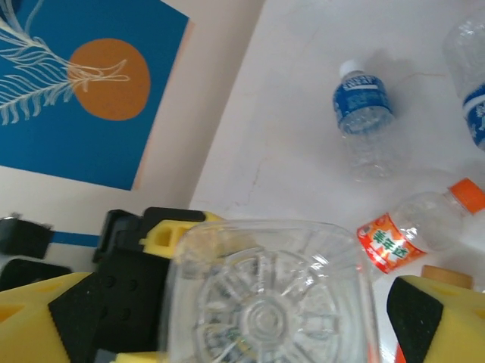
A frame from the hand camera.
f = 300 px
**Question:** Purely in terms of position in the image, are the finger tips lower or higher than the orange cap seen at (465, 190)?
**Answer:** Lower

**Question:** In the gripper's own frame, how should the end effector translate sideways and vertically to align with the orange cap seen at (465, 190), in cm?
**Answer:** Right 19.5 cm, down 5.2 cm

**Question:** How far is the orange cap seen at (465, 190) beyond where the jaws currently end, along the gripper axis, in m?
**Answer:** About 0.162 m

